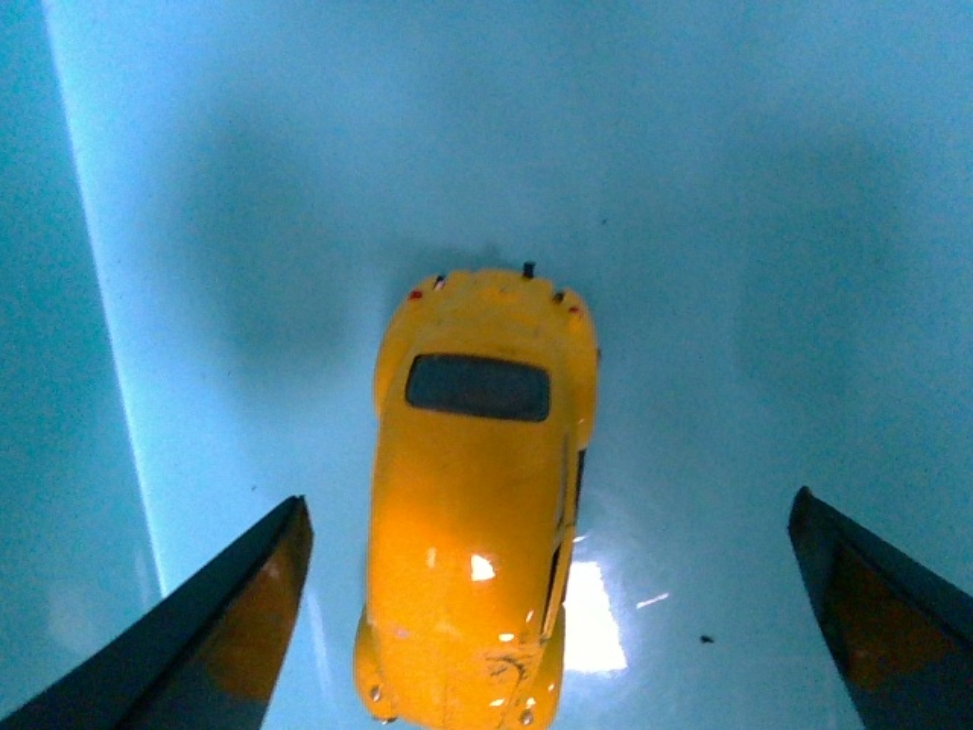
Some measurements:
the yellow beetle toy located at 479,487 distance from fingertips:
1.1 centimeters
